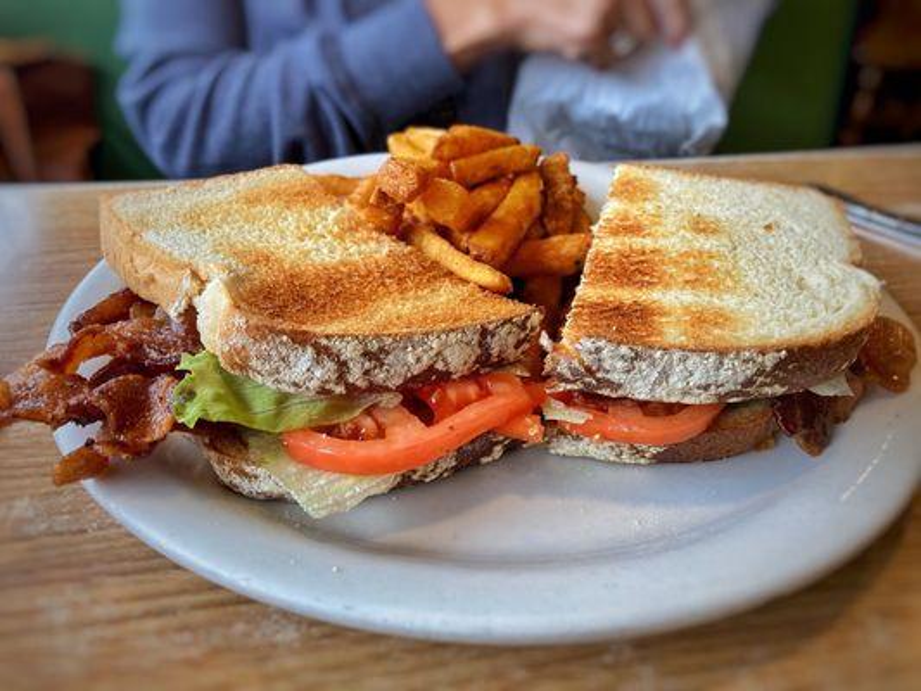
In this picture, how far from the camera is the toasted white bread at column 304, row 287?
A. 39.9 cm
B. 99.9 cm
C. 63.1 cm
A
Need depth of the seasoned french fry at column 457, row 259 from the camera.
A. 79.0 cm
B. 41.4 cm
B
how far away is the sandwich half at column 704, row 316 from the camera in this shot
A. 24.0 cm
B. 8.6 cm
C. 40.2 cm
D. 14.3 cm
C
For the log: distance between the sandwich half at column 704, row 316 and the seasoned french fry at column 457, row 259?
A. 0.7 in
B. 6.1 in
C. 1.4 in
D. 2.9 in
D
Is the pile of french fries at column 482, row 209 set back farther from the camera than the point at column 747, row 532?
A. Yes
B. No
A
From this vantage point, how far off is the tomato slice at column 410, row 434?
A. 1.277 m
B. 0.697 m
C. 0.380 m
C
